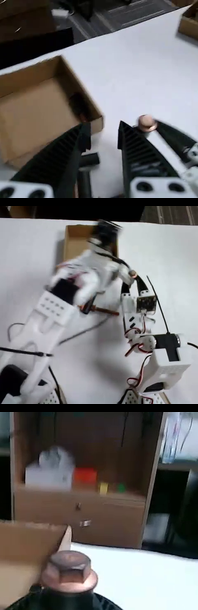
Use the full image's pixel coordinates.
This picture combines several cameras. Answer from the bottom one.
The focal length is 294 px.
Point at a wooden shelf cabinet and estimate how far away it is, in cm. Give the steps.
Location: (86, 509)
Edges: (11, 469), (154, 477)
Size in the image = sqrt((154 - 11)**2 + (477 - 469)**2) = 143 px
Physical size ~ 55.3 cm
Distance = focal length * physical size / size in the image = 294 * 55.3 / 143 = 113.7 cm
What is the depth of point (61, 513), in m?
1.154
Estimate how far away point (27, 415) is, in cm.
120.7
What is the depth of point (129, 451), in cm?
129.7
